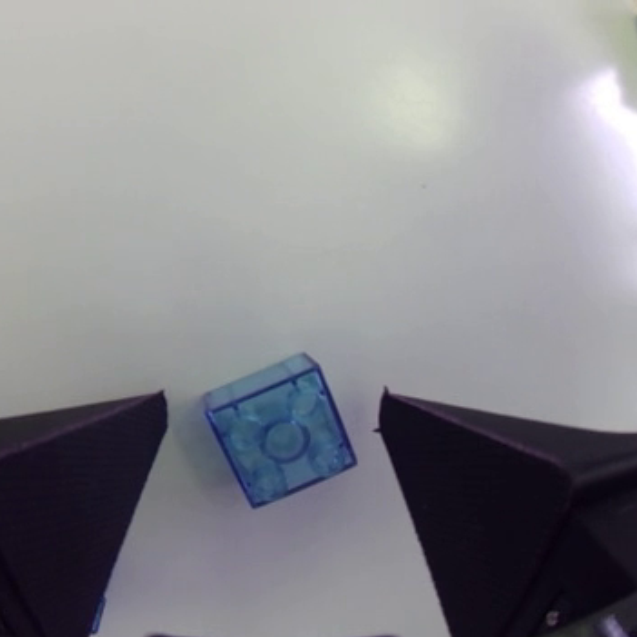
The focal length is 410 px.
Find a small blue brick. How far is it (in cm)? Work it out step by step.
Location: (274, 418)
Endpoints: (226, 453), (334, 406)
Span in the image = √((334 - 226)² + (453 - 406)²) = 118 px
Actual span ≈ 3.2 cm
Depth = focal length · actual span / span in the image = 410 · 3.2 / 118 = 11.1 cm
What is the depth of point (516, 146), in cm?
12.7
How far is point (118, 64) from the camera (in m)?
0.110
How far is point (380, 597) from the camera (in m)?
0.126
